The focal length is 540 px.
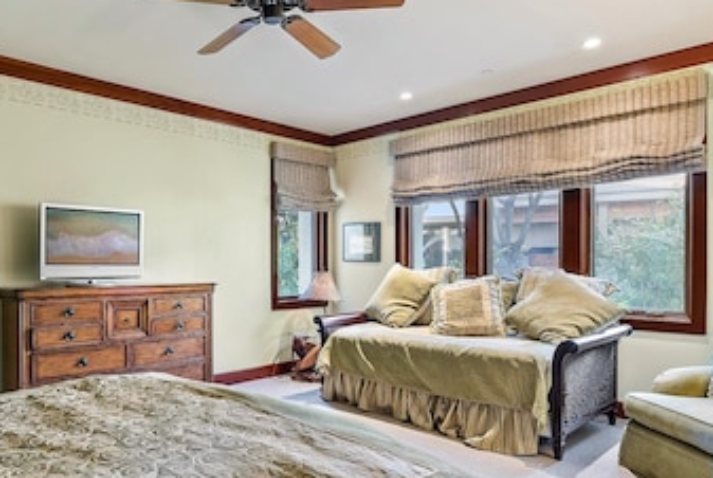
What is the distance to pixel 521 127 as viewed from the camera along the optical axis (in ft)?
16.1

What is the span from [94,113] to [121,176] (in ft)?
1.75

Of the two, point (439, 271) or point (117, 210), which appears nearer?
point (117, 210)

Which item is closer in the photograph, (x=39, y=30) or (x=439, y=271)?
(x=39, y=30)

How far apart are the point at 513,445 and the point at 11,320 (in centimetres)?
337

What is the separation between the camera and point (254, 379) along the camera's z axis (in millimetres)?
5261

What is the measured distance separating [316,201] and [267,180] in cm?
65

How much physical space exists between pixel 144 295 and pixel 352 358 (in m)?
1.72

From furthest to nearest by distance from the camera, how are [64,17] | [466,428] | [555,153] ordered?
[555,153] > [466,428] > [64,17]

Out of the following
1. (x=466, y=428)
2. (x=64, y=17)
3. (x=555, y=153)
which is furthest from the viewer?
(x=555, y=153)

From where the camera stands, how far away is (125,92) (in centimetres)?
440

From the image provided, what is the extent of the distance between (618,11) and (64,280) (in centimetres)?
402

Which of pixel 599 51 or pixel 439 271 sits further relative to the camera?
pixel 439 271

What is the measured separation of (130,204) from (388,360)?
2.50 m

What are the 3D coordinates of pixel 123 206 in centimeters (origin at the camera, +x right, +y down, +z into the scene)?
(-198, -27, 437)

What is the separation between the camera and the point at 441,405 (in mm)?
3903

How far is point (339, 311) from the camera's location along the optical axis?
20.2 feet

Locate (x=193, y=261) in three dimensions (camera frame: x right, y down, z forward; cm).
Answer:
(-155, 22, 488)

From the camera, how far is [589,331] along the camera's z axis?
3.87 m

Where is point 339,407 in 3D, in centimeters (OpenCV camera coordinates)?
(-17, 142, 443)

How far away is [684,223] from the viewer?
14.3 ft

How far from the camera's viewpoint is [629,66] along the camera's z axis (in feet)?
14.6

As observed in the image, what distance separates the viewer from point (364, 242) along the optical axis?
601 centimetres
